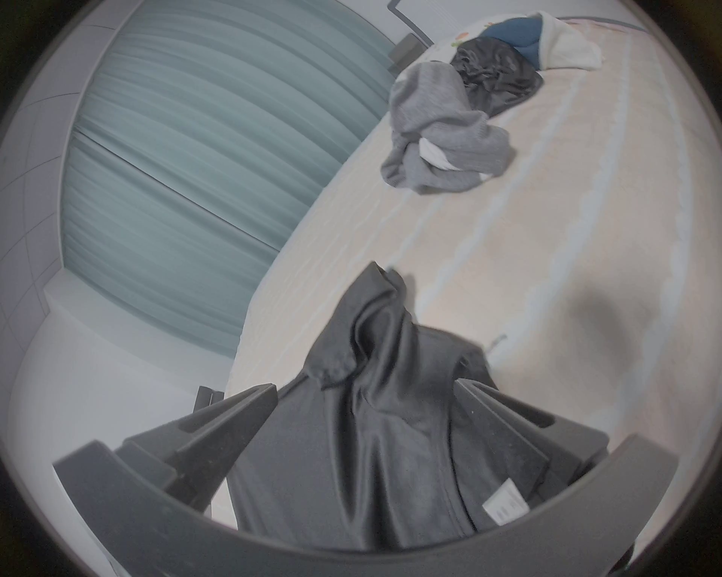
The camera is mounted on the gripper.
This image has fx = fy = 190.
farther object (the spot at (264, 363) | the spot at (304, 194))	the spot at (304, 194)
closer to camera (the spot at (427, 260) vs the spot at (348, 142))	the spot at (427, 260)
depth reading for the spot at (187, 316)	1.59 meters
